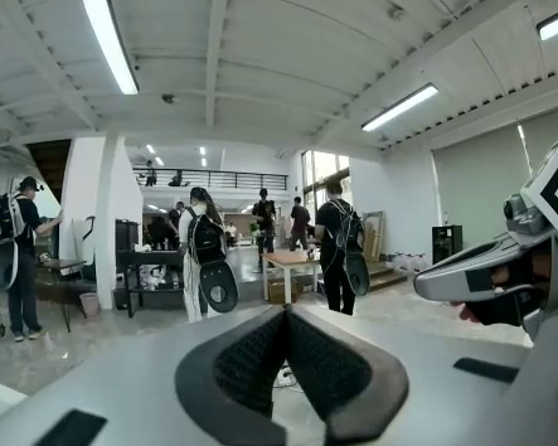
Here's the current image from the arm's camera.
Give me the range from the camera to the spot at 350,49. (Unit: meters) ~1.504 meters
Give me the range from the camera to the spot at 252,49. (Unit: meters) ~1.546 meters
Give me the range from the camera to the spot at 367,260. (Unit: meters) ~4.454 meters
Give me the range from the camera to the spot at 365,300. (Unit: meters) ~2.709 meters
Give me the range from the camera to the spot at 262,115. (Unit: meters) ~2.820 meters
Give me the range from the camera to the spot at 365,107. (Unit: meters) ~2.341 meters
